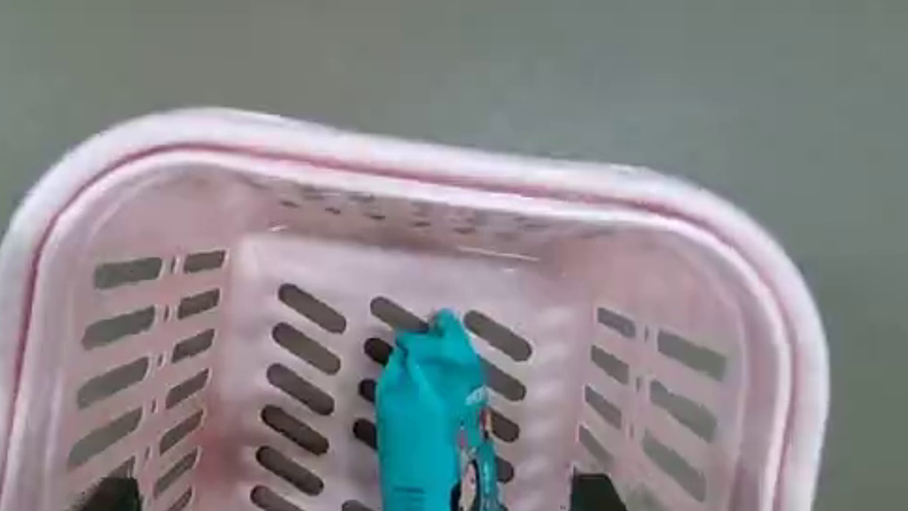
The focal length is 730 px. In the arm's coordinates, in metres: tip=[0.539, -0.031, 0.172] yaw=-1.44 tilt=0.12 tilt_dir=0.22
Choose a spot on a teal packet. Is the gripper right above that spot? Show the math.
Teal packet: at (431, 397)
Spot straight below the gripper: (385, 373)
Offset right in the image ≈ 0.017 m
Offset up in the image ≈ -0.008 m
Image right, in the arm's axes = (cos(yaw), sin(yaw)) = (cos(-1.44), sin(-1.44)) = (0.130, -0.991)
Image up, in the arm's axes = (-sin(yaw), cos(yaw)) = (0.991, 0.130)
Move = offset right × image right + offset up × image up = 0.017 × (0.130, -0.991) + (-0.008) × (0.991, 0.130) = (-0.006, -0.018) m
New position = tip + move = (0.539, -0.031) + (-0.006, -0.018) = (0.533, -0.049) m
Distance to move = √((-0.006)² + (-0.018)²) = 0.019 m
Lined up (within 0.02 m)? 0.019 < 0.02, so yes
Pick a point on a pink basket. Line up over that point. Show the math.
Pink basket: at (209, 271)
Spot straight below the gripper: (385, 373)
Offset right in the image ≈ -0.068 m
Offset up in the image ≈ 0.039 m
Image right, in the arm's axes = (cos(yaw), sin(yaw)) = (cos(-1.44), sin(-1.44)) = (0.130, -0.991)
Image up, in the arm's axes = (-sin(yaw), cos(yaw)) = (0.991, 0.130)
Move = offset right × image right + offset up × image up = -0.068 × (0.130, -0.991) + 0.039 × (0.991, 0.130) = (0.030, 0.072) m
New position = tip + move = (0.539, -0.031) + (0.030, 0.072) = (0.569, 0.041) m
Distance to move = √(0.030² + 0.072²) = 0.078 m
Lined up before the move (within 0.02 m)? 0.078 ≥ 0.02, so no
